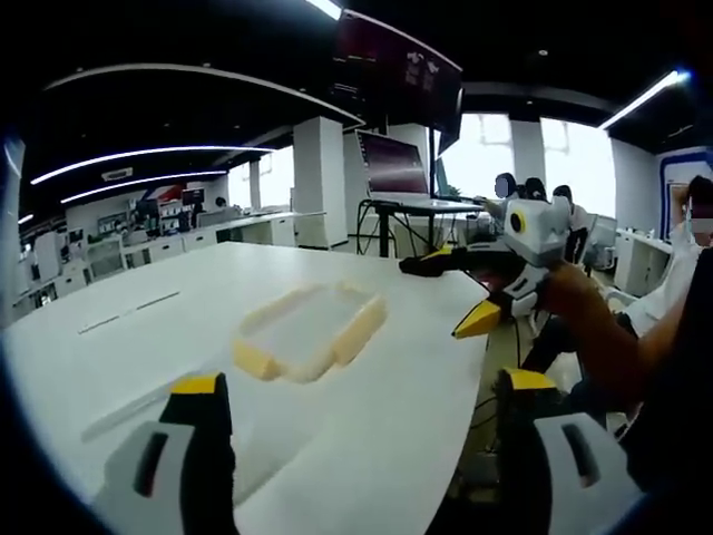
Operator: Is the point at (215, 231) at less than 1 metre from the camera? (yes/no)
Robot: no
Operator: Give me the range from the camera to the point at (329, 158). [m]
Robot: 4.01 metres
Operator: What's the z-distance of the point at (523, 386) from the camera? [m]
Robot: 0.07 metres
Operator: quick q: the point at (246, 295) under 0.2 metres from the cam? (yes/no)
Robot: no
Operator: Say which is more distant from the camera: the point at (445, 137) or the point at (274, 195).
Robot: the point at (274, 195)
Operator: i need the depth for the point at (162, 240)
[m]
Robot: 1.83 metres
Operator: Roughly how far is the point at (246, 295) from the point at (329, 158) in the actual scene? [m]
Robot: 4.16 metres
